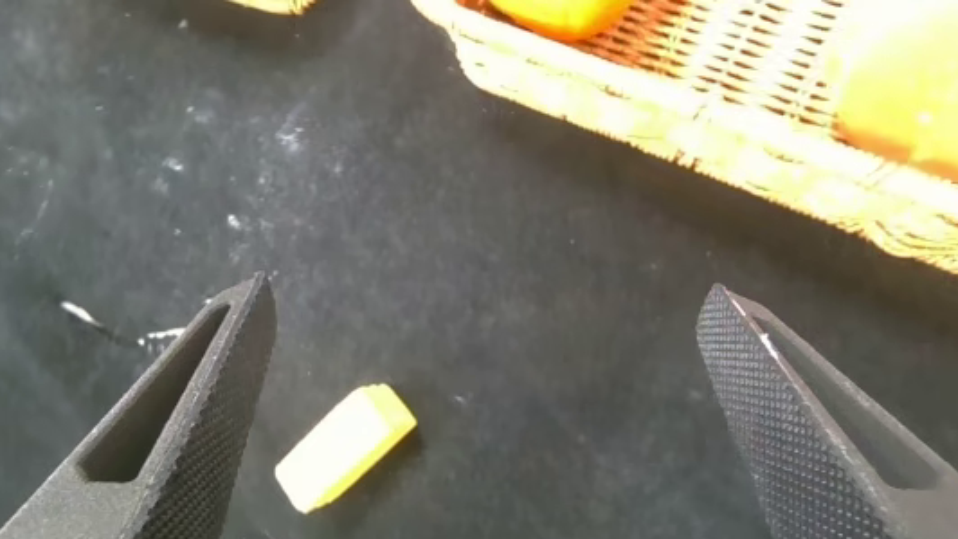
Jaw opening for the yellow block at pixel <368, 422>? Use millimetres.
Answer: 32 mm
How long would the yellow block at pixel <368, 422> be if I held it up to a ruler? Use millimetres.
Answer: 72 mm
